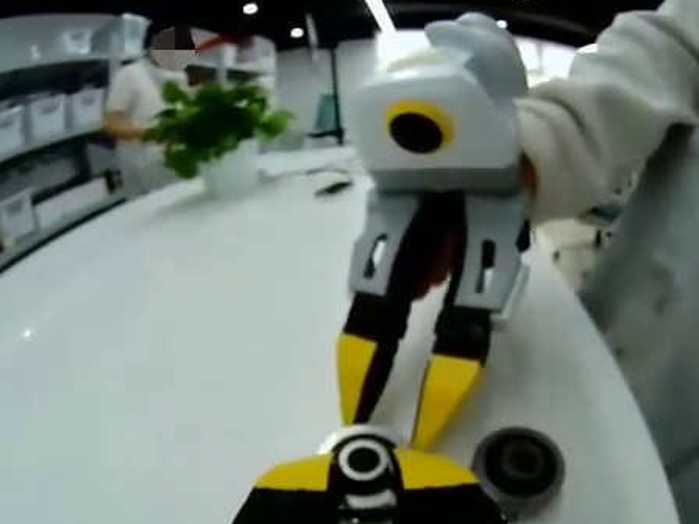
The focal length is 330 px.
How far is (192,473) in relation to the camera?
12.4 cm

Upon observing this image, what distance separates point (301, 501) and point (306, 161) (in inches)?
47.74

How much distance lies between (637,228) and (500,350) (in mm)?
173

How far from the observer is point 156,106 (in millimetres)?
1213

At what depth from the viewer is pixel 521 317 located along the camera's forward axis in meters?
0.226

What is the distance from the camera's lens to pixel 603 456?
108 millimetres

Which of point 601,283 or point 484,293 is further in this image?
point 601,283

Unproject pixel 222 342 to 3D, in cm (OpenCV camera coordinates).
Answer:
(-9.3, 5.7, 22.4)

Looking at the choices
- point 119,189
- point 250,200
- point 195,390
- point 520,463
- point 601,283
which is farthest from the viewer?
point 119,189

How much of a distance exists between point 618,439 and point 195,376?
10.18 inches

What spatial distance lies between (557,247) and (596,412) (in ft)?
8.421

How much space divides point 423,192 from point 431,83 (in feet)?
0.212

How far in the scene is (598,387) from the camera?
0.491 feet

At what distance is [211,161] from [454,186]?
676 millimetres

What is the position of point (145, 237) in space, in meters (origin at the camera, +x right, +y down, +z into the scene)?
(-0.370, -0.054, 0.523)

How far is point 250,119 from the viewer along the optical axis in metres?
0.665

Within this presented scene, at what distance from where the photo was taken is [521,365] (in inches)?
7.06

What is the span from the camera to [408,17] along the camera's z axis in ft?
13.301

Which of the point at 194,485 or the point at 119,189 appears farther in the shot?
the point at 119,189

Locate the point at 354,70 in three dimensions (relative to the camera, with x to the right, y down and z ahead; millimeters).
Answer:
(67, -3019, 4591)

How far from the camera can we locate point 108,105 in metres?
1.107

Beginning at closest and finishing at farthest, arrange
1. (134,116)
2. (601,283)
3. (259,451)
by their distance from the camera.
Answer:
(259,451), (601,283), (134,116)

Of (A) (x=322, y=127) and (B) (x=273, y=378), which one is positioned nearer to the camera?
(B) (x=273, y=378)
